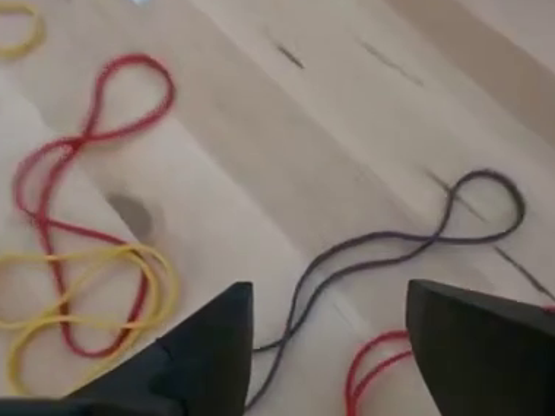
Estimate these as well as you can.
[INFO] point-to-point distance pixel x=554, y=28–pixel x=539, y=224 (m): 0.093
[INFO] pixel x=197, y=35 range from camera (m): 0.220
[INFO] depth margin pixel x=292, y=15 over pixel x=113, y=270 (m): 0.037
